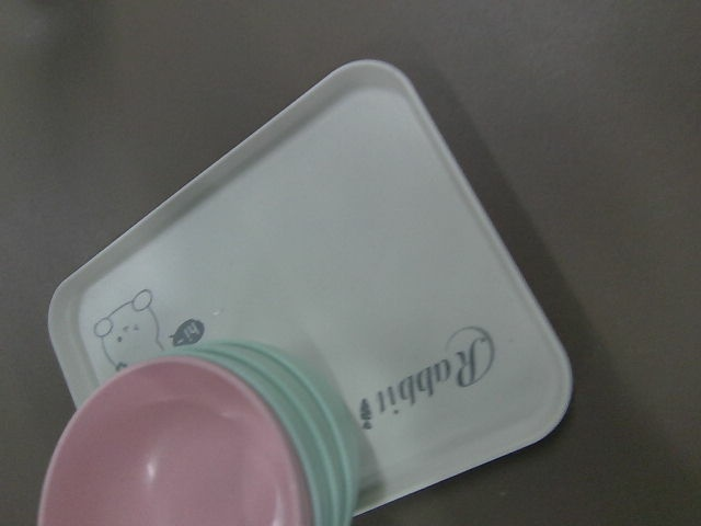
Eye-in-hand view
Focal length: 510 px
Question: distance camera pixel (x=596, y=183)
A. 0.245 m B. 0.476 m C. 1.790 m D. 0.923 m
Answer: A

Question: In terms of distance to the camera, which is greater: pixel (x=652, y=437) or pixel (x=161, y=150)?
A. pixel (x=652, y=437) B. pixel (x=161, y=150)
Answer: B

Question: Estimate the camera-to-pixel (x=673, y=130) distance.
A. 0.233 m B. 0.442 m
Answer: A

